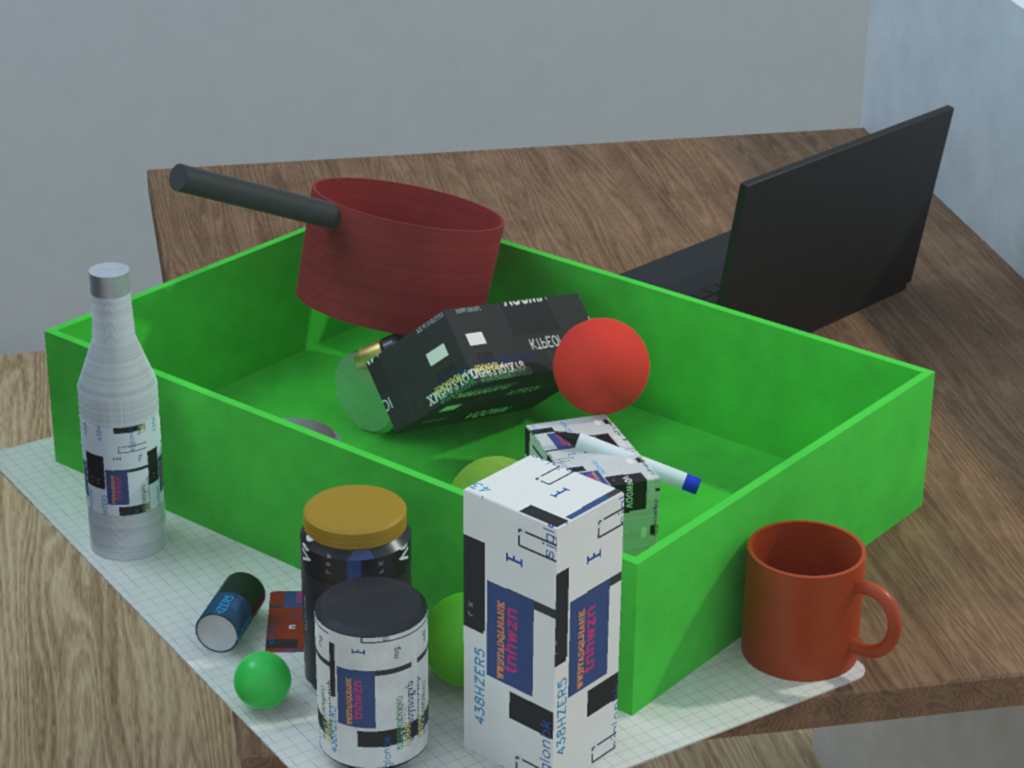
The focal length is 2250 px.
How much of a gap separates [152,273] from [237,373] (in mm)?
2293

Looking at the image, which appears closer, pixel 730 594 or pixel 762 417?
pixel 730 594

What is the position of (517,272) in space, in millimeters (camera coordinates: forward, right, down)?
(2030, 5, -100)

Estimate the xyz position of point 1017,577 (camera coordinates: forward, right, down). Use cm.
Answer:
(173.6, 38.9, 14.9)

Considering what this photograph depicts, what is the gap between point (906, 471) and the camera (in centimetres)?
179.7

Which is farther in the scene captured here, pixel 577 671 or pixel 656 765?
pixel 656 765

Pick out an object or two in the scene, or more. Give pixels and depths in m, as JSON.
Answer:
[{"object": "bottle", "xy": [120, 428], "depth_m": 1.696}, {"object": "ball", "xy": [262, 680], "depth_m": 1.537}]

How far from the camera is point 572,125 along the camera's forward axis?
438.8 centimetres

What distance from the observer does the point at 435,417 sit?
1.85 meters

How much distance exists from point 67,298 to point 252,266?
2322mm

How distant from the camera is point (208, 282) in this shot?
1.97 metres

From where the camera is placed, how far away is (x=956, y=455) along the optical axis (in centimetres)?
192.3

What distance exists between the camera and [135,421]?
66.86 inches

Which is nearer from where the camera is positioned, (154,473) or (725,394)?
(154,473)

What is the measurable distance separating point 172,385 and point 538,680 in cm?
46.2

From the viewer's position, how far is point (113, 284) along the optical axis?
1663 millimetres

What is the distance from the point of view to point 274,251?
202.8cm

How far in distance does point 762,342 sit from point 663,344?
0.10m
